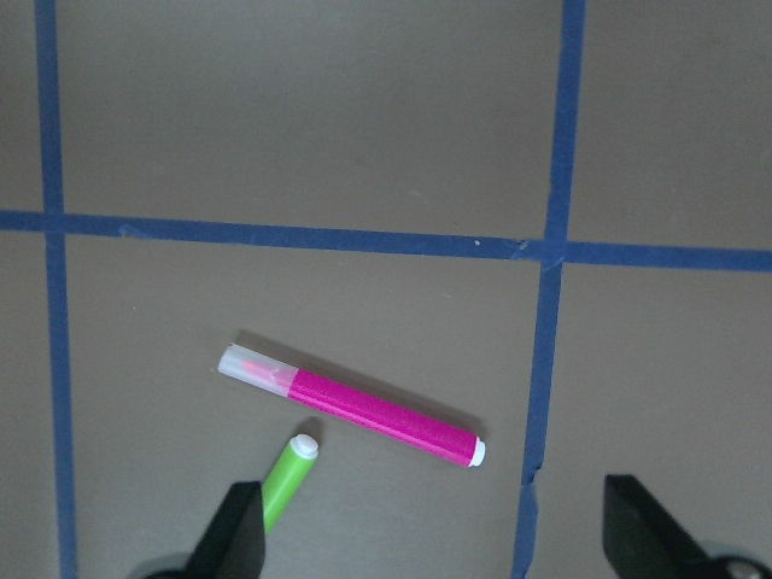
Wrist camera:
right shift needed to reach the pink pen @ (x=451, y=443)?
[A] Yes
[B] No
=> [A] Yes
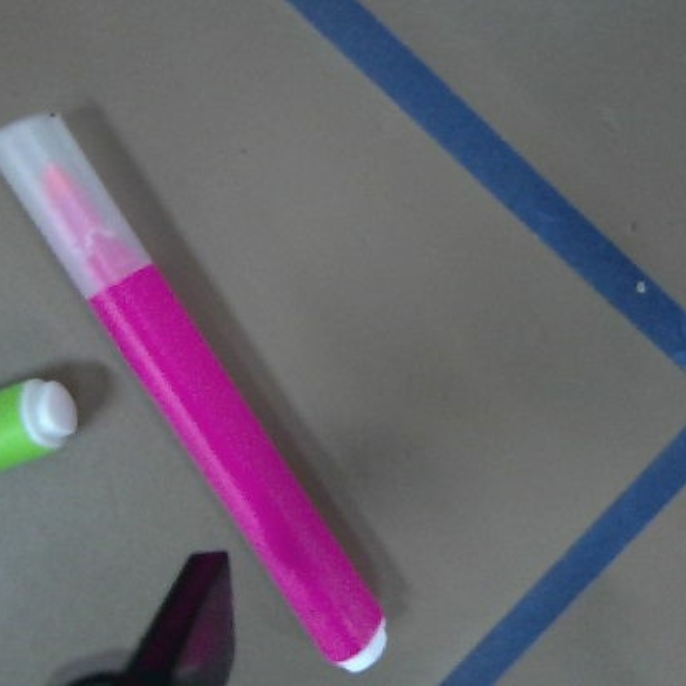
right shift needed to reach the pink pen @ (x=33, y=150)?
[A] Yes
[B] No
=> [B] No
